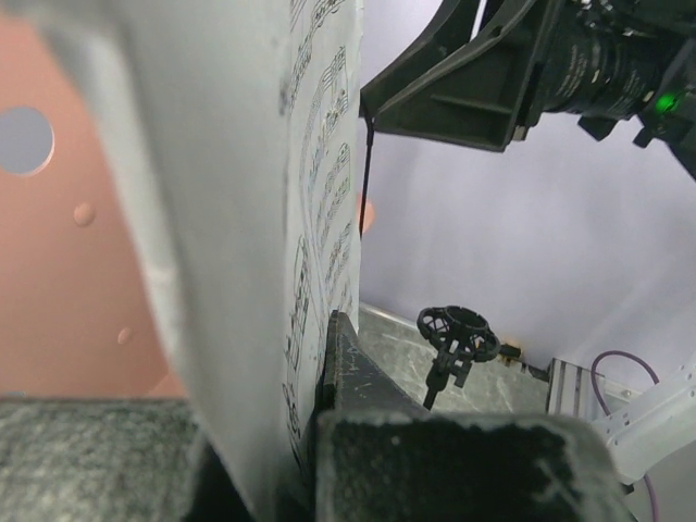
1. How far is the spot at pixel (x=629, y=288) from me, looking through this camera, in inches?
29.1
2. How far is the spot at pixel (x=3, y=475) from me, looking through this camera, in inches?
1.2
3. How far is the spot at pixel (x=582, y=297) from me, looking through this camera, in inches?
30.9
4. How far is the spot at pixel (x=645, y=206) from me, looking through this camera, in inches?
26.1
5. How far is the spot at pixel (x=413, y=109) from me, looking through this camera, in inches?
10.5
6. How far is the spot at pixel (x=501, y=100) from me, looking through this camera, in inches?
10.6
